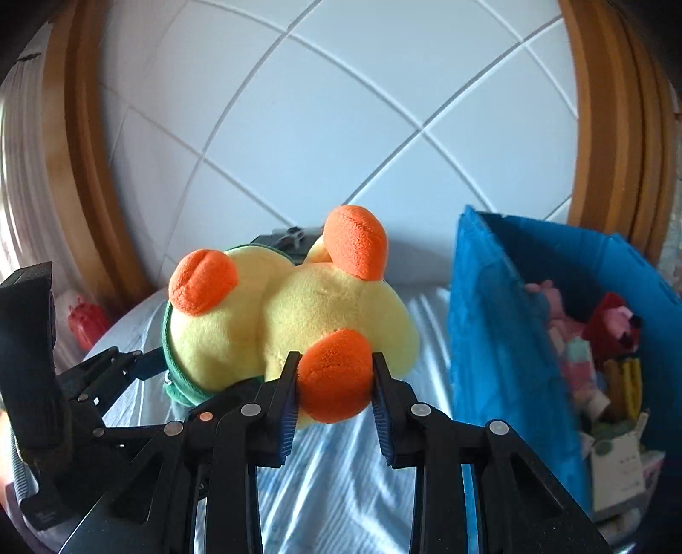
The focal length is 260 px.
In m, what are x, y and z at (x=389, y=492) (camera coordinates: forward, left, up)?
(0.306, -0.080, -0.304)

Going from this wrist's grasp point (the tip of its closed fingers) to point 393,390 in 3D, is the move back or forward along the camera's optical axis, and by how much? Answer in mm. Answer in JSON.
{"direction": "back", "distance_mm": 46}

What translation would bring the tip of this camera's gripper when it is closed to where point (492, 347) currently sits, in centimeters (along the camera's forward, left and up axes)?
(9.4, -15.2, -1.9)

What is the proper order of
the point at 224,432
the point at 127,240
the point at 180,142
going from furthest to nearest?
the point at 127,240 > the point at 180,142 > the point at 224,432

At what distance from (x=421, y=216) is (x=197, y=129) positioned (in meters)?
0.665

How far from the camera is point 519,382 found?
0.516 ft

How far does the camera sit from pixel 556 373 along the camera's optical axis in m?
0.127

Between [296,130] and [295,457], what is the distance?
692mm

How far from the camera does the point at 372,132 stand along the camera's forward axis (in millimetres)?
529

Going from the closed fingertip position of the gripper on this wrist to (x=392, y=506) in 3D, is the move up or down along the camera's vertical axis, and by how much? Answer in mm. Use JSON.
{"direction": "down", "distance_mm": 281}

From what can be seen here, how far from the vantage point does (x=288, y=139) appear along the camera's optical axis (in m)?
0.567

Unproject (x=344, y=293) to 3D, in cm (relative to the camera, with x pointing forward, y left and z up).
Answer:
(11.8, -0.4, -0.1)

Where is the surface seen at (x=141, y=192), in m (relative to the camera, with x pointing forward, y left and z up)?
(0.691, 0.689, 0.346)

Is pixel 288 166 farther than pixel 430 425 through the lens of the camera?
Yes

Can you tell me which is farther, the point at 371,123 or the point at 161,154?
the point at 161,154

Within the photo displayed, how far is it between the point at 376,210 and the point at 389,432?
0.632 m

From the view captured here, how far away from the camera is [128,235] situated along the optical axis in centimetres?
80.5

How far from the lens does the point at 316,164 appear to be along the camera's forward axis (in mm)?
596

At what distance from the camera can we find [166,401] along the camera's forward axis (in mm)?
459

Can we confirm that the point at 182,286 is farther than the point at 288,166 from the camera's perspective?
No

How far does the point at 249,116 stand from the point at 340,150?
0.842ft

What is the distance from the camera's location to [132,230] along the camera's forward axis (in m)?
0.789

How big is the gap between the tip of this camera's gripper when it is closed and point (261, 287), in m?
0.054

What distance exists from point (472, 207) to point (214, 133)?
2.153 feet

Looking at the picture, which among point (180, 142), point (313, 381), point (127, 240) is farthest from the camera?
point (127, 240)

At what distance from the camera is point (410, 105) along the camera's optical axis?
474 mm
